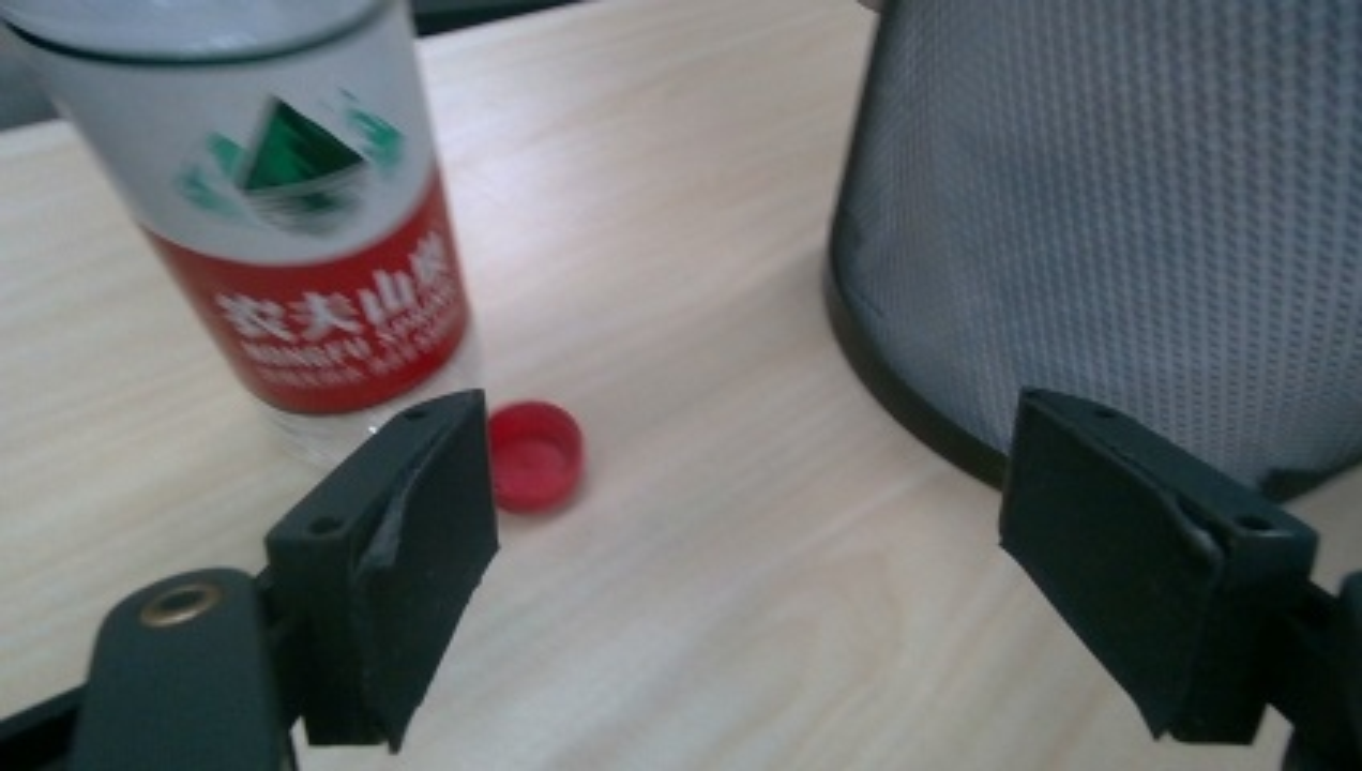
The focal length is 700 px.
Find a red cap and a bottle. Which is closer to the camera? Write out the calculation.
Red cap: at (531, 425), depth ≈ 21.2 cm
Bottle: at (242, 104), depth ≈ 11.4 cm
Compare the depths: 11.4 < 21.2
Answer: bottle
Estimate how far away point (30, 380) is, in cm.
21.4
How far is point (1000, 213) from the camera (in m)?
0.168
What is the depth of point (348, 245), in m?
0.141
